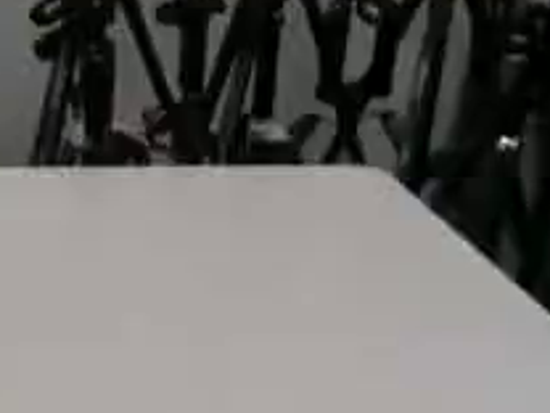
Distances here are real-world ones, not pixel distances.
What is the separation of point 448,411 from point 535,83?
109.2 cm

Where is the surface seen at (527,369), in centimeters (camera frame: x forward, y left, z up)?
(51.1, -13.7, -9.1)

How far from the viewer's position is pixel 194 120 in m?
1.340

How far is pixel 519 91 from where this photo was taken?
1.417m

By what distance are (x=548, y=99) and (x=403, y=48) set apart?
0.252m

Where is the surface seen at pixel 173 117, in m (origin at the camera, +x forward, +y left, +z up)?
(1.337, 0.157, 0.132)

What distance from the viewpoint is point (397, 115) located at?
1.628 m

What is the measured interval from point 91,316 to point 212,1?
83.1 centimetres

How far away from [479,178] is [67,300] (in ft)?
3.265

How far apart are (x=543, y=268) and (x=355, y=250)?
0.923 meters

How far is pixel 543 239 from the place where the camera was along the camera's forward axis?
149.5 cm

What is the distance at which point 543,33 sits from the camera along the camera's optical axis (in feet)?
5.047

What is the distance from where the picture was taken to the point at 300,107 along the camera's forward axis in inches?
61.36

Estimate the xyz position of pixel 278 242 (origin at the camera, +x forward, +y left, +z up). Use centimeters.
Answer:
(64.6, -0.1, -2.7)

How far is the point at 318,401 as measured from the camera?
0.457 meters

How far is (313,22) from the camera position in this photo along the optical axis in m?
1.428

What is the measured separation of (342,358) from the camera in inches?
19.74
